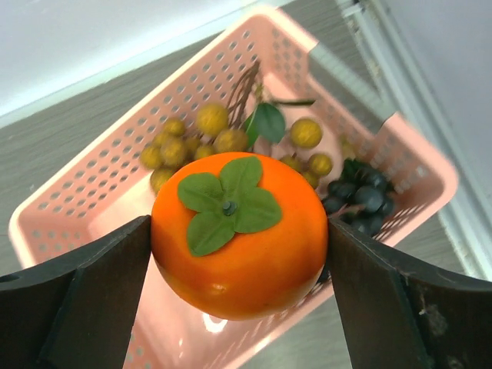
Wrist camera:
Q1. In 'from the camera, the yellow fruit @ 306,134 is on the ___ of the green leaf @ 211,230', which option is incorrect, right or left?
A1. left

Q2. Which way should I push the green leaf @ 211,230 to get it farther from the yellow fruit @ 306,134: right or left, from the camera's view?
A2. left

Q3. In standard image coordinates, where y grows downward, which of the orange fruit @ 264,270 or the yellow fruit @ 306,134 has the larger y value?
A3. the orange fruit

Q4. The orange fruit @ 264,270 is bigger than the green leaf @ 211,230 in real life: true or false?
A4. true

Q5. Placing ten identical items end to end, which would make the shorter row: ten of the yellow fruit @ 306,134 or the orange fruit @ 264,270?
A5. the yellow fruit

